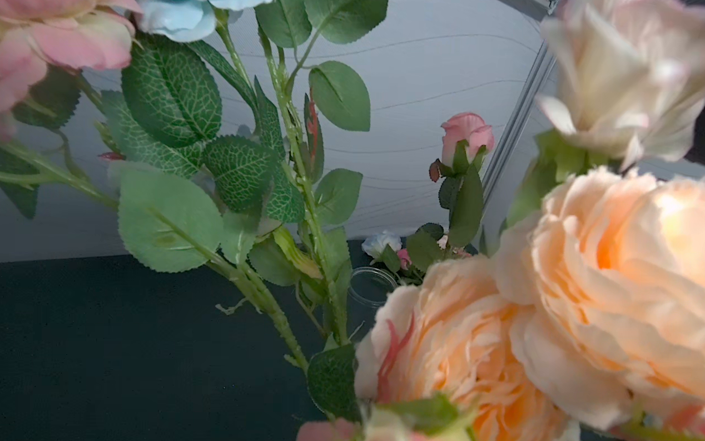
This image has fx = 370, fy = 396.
Q1. Find the depth of the surface at (264, 158).
A. 84 mm
B. 18 mm
C. 183 mm
D. 39 mm
A1. C. 183 mm

Q2. distance from camera to the surface at (235, 415)?
A. 3795 mm
B. 1926 mm
C. 496 mm
D. 978 mm
A2. C. 496 mm

Q3. Work out how far the surface at (504, 104) is from the camera's viewpoint.
A. 542 mm
B. 879 mm
A3. B. 879 mm

Q4. How far does the surface at (146, 159) lie from the point of view of this shot?
A. 180 mm
B. 88 mm
A4. A. 180 mm

Q5. Based on this photo, what's the distance between the surface at (467, 360) and the surface at (146, 159)?
A. 155 mm
B. 51 mm
C. 88 mm
D. 29 mm
A5. A. 155 mm

